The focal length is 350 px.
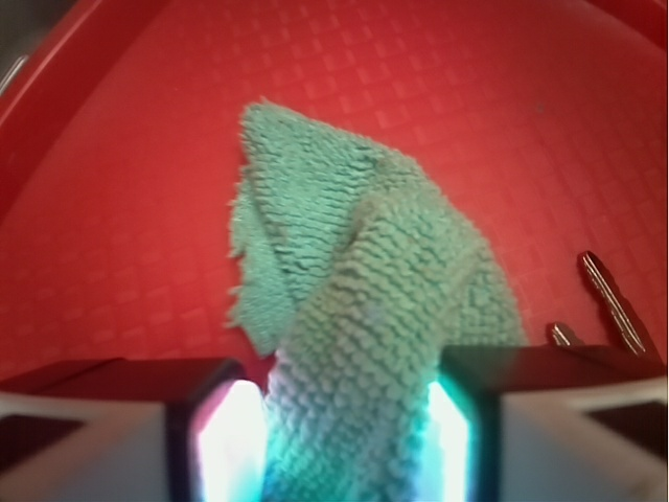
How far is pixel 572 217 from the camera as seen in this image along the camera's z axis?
0.089 m

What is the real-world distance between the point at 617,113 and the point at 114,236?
155mm

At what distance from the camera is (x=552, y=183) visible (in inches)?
3.59

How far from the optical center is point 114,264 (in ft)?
0.317

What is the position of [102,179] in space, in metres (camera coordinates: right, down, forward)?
(-0.066, -0.024, 0.103)

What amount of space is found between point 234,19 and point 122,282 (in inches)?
3.72

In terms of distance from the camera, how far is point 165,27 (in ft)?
0.379

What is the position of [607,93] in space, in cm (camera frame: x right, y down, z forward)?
(9.0, -5.0, 9.7)

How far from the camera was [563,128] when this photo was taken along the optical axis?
9.5 cm

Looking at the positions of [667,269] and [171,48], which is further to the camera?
[171,48]

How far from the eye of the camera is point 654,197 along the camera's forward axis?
0.289 ft

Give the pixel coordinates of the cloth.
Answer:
(366, 302)

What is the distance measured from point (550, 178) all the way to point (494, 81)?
0.112 ft

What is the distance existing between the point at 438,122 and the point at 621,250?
0.060 meters

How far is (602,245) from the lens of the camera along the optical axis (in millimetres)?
86

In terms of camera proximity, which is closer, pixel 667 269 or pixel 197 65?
pixel 667 269

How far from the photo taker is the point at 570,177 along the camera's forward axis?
0.299 ft
